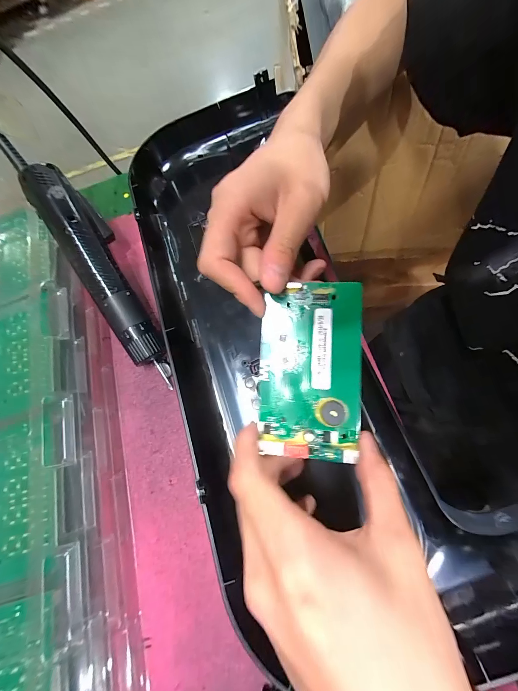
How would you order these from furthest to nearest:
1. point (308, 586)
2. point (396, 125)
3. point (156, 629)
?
point (396, 125) > point (156, 629) > point (308, 586)

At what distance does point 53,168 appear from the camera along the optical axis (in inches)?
9.86

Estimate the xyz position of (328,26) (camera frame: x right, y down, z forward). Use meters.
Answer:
(0.117, -0.540, 0.475)

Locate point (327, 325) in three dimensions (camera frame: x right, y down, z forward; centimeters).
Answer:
(4.2, -1.3, 17.3)

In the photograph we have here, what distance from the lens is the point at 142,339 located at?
0.805 ft

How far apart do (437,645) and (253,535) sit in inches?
2.96

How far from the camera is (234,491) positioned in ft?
0.447

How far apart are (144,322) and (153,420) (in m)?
0.088

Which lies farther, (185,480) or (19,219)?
(19,219)

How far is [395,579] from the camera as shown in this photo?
0.111 meters

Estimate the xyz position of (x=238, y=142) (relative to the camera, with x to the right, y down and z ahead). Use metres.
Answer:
(-0.024, -0.238, 0.329)

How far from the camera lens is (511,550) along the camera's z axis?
0.575ft

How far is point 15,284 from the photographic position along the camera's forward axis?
0.275m

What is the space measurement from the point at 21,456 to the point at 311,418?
0.725 ft

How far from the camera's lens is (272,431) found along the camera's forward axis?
17.3cm

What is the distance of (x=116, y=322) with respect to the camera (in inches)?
9.64

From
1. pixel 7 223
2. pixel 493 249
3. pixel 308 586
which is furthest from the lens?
pixel 7 223

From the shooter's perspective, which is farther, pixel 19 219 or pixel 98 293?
pixel 19 219

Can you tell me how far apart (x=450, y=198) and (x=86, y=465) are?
551mm

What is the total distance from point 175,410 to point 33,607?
0.147 m

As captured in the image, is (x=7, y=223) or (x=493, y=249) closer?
(x=493, y=249)

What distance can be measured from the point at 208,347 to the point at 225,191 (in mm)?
135

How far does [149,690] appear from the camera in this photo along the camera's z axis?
186 millimetres
